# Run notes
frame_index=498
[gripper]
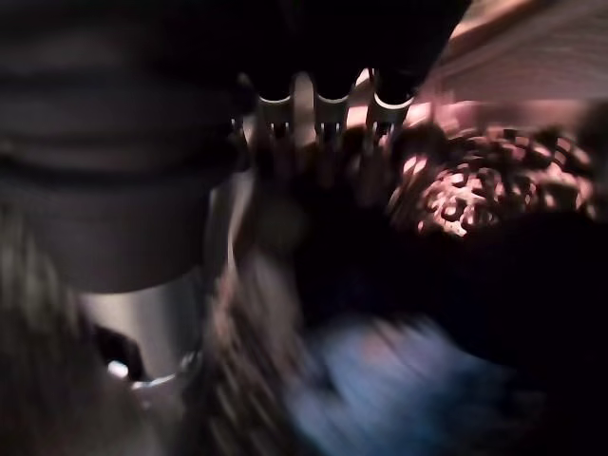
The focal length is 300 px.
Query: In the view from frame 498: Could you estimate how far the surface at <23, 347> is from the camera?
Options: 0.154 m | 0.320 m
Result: 0.154 m
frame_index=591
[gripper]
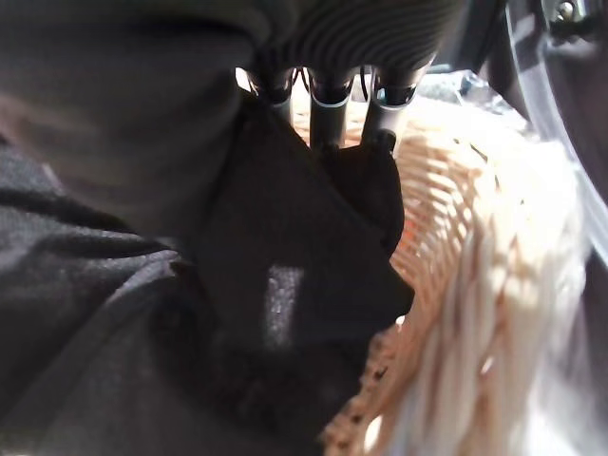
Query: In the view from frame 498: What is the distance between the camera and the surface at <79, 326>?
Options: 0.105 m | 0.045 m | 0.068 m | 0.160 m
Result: 0.160 m
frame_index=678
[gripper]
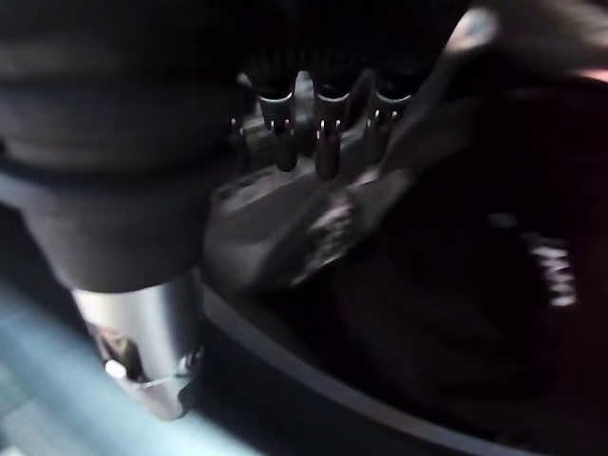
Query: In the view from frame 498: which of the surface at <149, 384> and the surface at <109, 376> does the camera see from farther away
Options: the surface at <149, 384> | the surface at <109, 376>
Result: the surface at <109, 376>
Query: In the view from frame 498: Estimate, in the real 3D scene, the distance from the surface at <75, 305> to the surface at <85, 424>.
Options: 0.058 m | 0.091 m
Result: 0.058 m
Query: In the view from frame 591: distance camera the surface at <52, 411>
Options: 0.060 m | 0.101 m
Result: 0.101 m
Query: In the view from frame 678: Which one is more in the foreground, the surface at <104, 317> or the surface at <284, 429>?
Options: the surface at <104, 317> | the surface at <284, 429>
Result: the surface at <104, 317>
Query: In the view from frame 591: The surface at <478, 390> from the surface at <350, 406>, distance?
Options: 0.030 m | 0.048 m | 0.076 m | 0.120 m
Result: 0.048 m
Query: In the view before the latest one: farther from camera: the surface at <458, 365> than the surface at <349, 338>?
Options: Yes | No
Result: Yes
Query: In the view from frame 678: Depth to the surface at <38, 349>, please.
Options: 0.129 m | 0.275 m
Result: 0.129 m
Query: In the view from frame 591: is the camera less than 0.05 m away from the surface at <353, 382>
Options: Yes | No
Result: No
